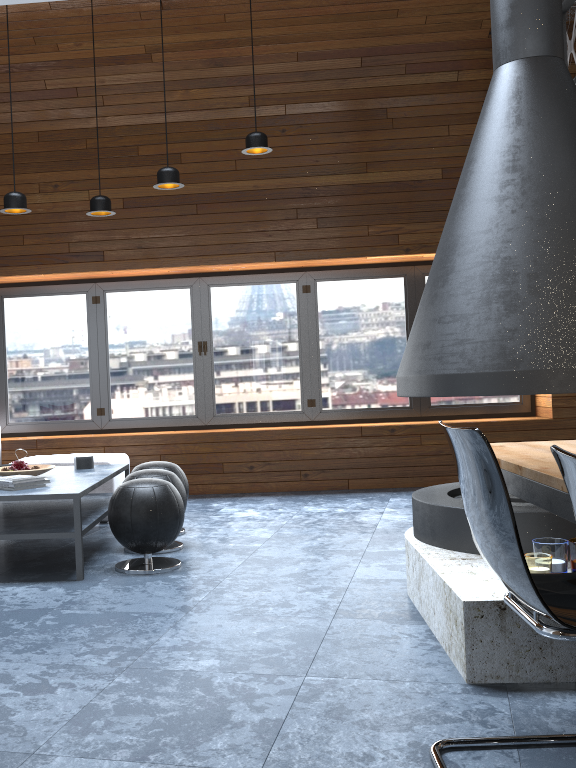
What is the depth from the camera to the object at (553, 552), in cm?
296.6
